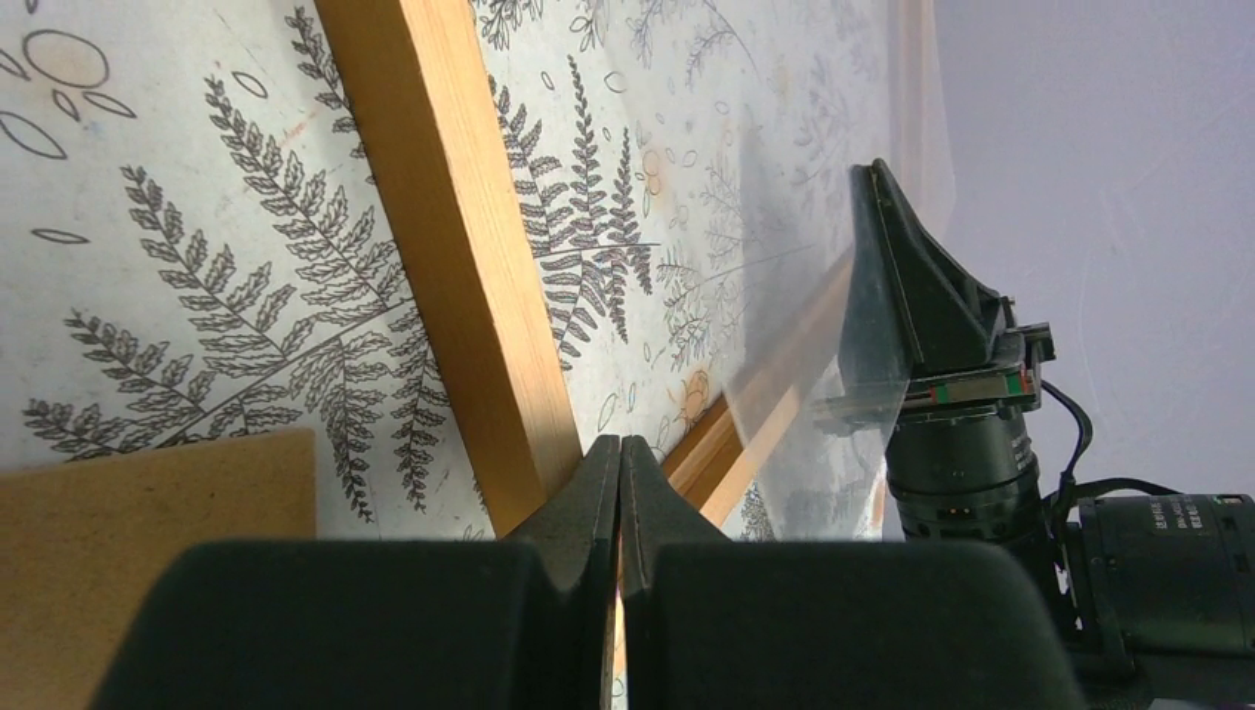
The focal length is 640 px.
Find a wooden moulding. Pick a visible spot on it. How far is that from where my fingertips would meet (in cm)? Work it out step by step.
Where the fingertips would meet: pixel (621, 442), depth ~ 14.9 cm
Wooden moulding: pixel (403, 40), depth ~ 9.9 cm
Ahead = object depth - fingertip depth = 9.9 - 14.9 = -5.0 cm
Right of the fingertips ~ -3.3 cm
Down from the fingertips ~ -6.9 cm
Straight-line distance = sqrt(ahead**2 + right**2 + down**2) = sqrt((-5.0)**2 + (-3.3)**2 + (-6.9)**2) = 9.1 cm
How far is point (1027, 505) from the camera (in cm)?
25.2
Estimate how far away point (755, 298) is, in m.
0.268
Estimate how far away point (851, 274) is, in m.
0.229
